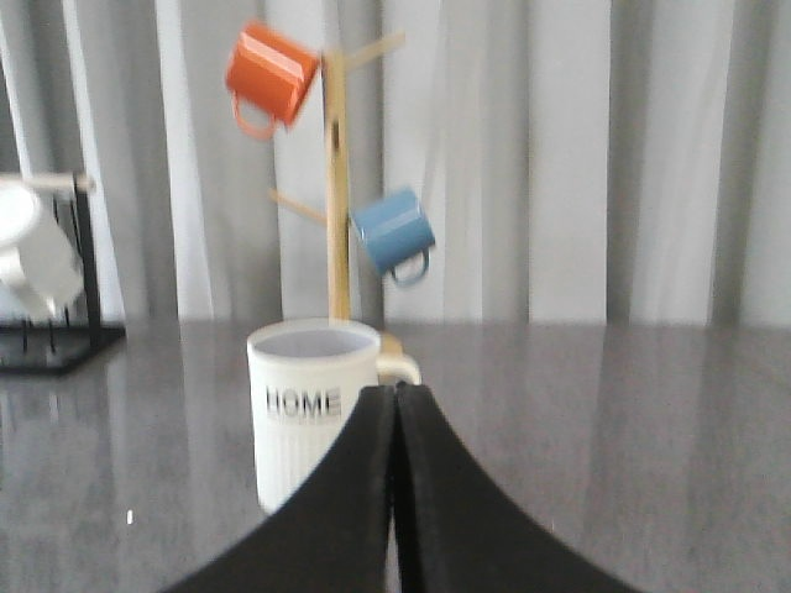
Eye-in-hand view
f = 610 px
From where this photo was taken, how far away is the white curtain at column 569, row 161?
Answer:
71 cm
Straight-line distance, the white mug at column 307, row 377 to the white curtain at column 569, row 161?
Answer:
49 cm
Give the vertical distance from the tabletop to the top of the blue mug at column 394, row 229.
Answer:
16 cm
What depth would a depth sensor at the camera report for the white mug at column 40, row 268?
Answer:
57 cm
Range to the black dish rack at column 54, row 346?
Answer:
66 cm
